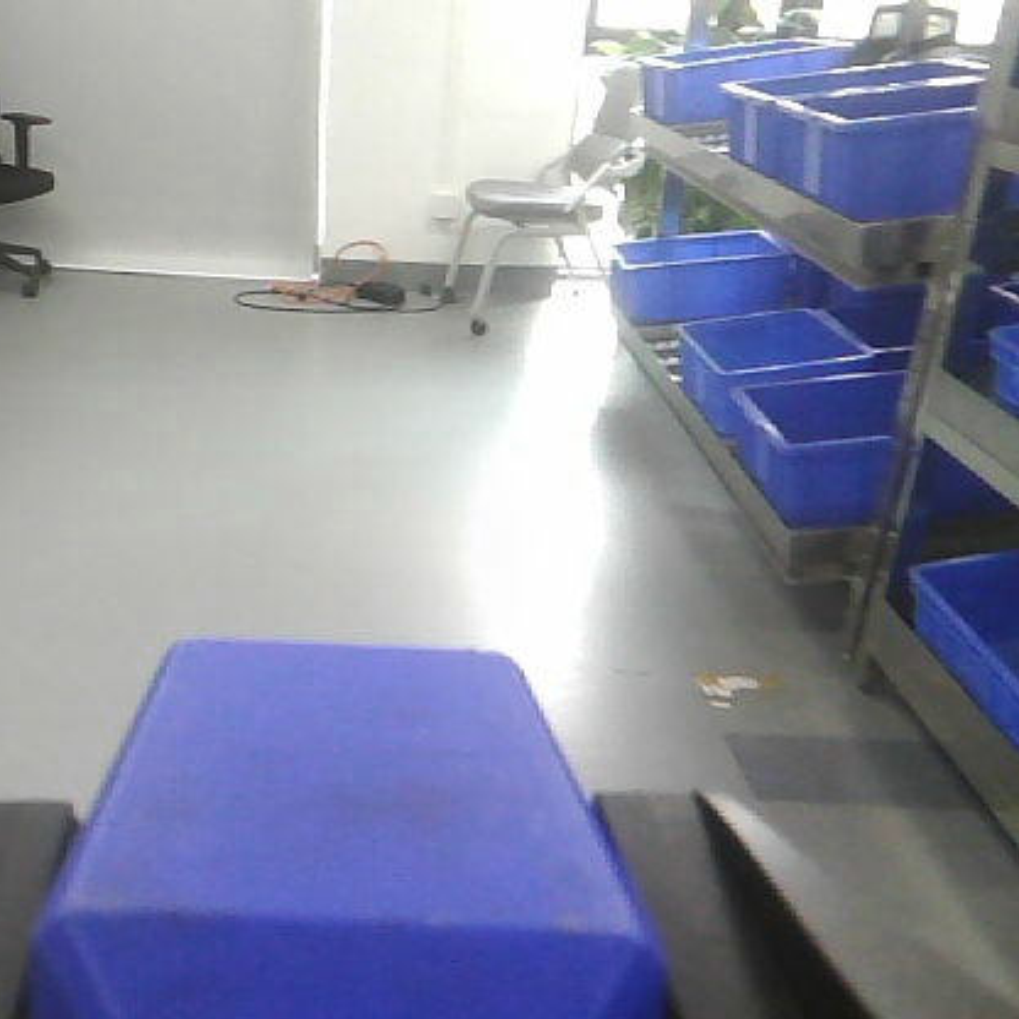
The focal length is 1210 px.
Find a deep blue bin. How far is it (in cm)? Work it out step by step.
Location: (346, 941)
Edges: (45, 908), (638, 908)
Apparent size = 638 − 45 = 593 px
Actual size ≈ 3.9 cm
Distance = focal length × actual size / apparent size = 1210 × 3.9 / 593 = 8.0 cm
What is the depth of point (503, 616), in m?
2.286
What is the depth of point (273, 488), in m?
2.812
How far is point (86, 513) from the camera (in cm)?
264.5
